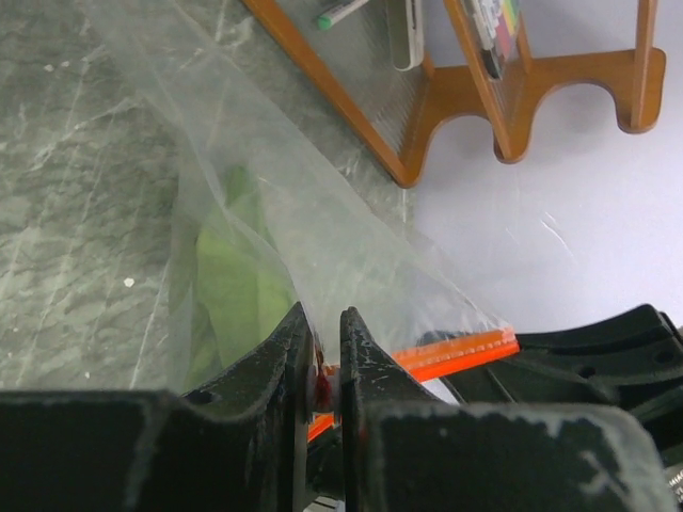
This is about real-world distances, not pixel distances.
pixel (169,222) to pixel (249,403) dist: 12 in
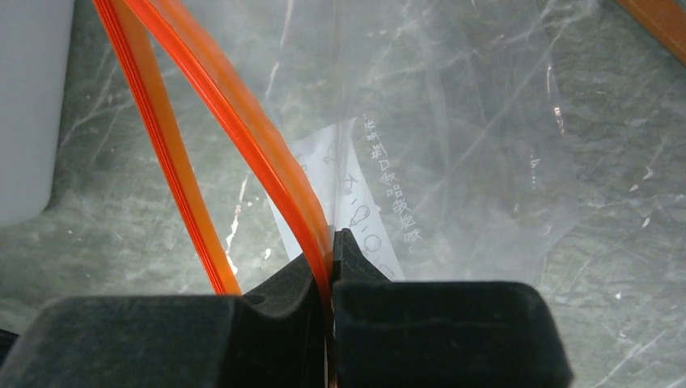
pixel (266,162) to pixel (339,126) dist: 8 in
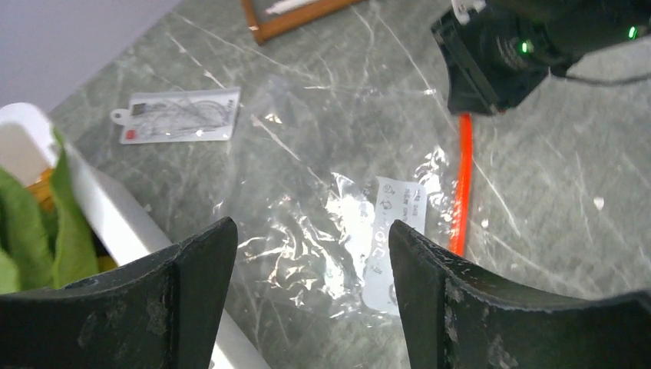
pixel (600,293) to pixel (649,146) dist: 6 in
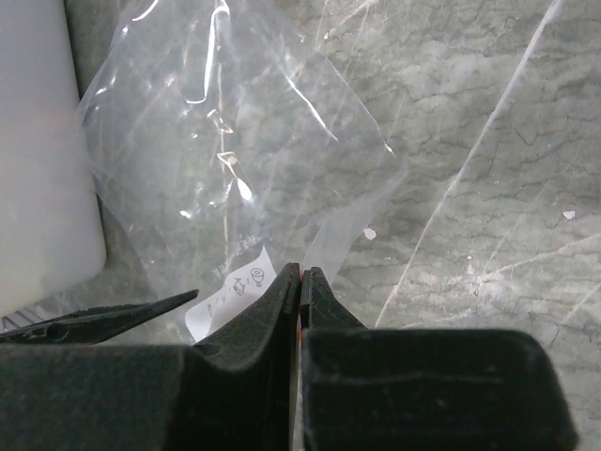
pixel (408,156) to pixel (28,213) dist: 12 in
